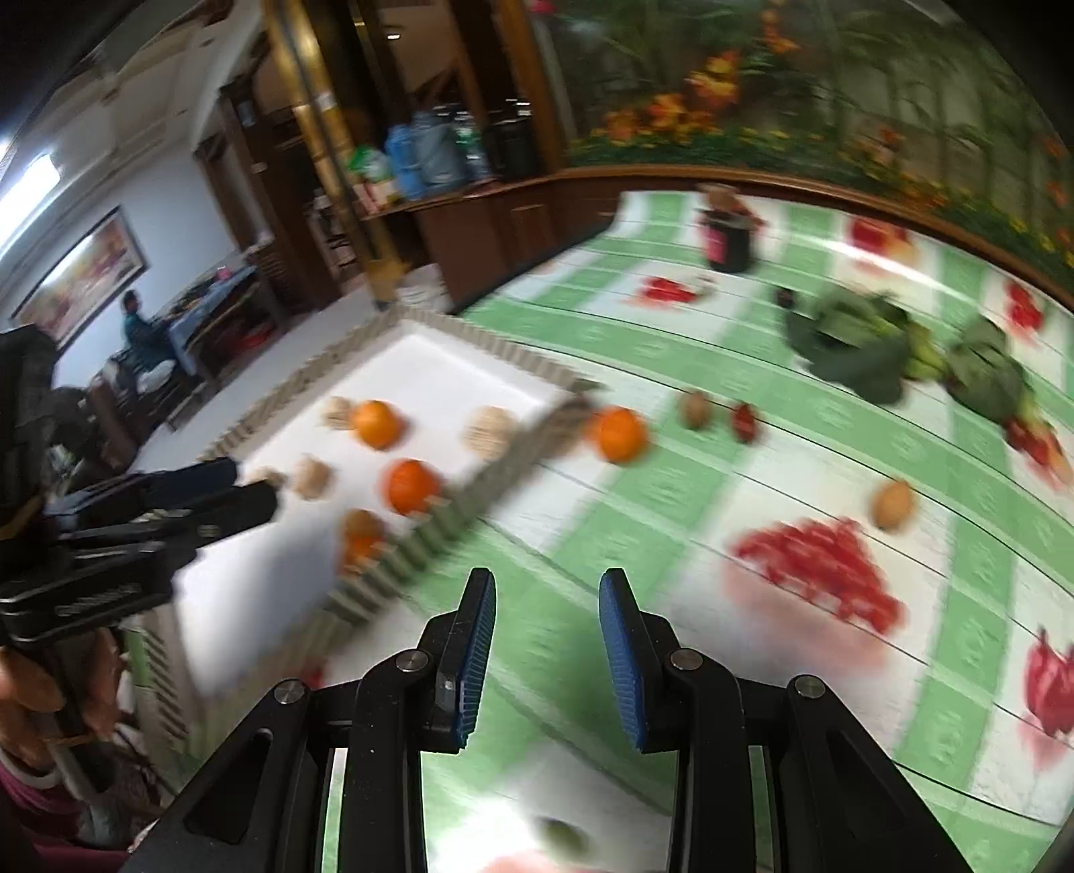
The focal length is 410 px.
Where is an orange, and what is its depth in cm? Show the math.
Pixel: (374, 422)
Edges: (360, 439), (392, 407)
Size in pixels = sqrt((392 - 360)^2 + (439 - 407)^2) = 45 px
True size ≈ 3.0 cm
Distance = focal length * true size / size in pixels = 410 * 3.0 / 45 = 27.3 cm
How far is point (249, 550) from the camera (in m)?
0.24
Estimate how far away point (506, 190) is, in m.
1.13
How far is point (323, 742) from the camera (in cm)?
6.1
